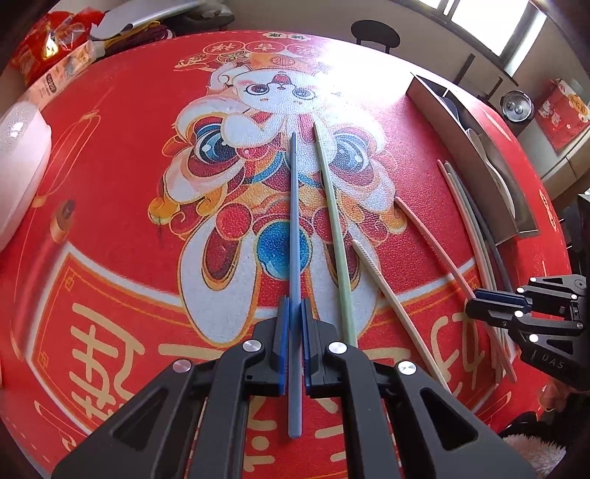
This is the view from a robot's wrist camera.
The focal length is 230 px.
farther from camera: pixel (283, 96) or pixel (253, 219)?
Pixel (283, 96)
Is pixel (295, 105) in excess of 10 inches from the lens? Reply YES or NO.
NO
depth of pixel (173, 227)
5 inches
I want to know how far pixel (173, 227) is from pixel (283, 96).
7 inches
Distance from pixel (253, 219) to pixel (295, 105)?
6 inches
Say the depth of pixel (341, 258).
6 inches
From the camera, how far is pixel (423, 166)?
8 inches
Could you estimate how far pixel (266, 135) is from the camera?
7 inches
